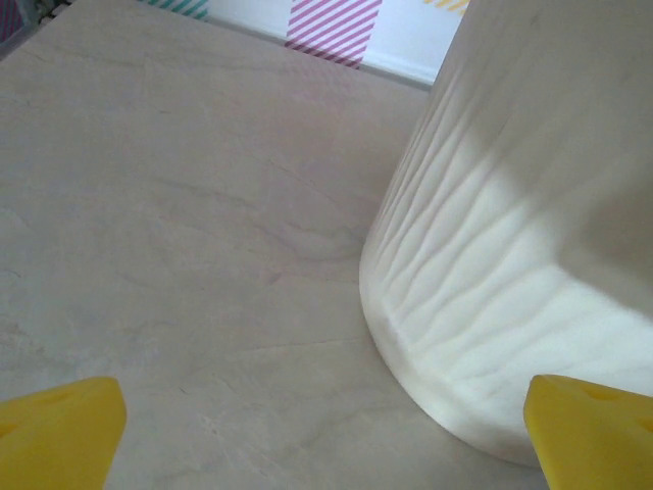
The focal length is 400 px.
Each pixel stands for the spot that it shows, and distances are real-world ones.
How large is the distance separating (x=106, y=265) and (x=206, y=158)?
115mm

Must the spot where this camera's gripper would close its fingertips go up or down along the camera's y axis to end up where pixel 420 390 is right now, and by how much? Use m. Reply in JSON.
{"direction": "down", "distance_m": 0.047}

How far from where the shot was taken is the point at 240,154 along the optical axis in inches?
12.83

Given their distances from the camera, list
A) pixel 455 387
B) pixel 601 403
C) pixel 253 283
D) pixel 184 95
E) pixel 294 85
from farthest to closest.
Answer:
pixel 294 85 → pixel 184 95 → pixel 253 283 → pixel 455 387 → pixel 601 403

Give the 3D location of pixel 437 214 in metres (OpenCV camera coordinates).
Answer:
(0.051, -0.014, 0.174)

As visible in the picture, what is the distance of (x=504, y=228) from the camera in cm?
14.0

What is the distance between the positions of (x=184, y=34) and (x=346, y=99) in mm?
178

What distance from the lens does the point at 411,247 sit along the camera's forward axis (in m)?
0.200

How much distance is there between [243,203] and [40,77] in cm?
20.3

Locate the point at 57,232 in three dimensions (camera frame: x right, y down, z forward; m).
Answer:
(-0.165, -0.009, 0.249)

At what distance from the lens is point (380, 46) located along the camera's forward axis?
440 mm

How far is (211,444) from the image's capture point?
20.3 centimetres

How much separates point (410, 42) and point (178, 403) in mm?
415

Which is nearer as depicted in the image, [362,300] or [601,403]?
[601,403]

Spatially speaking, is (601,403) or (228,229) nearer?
(601,403)

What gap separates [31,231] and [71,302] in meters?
0.059

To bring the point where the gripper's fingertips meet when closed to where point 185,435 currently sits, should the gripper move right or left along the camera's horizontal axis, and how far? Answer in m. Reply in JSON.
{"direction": "left", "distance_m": 0.070}

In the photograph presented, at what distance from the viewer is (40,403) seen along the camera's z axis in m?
0.076

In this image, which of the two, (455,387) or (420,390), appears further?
(420,390)

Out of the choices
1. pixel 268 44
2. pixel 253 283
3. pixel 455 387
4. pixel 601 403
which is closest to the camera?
pixel 601 403

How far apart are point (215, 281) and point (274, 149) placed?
0.445ft

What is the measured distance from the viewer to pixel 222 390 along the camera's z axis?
8.65 inches

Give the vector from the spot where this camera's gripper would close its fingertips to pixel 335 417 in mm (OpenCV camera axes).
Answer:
(7, 61, 133)

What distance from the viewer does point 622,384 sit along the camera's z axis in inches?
5.04

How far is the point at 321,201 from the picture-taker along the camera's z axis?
1.044 feet

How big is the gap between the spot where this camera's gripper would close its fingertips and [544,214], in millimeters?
90

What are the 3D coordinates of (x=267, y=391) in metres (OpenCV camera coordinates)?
(-0.030, 0.082, 0.225)
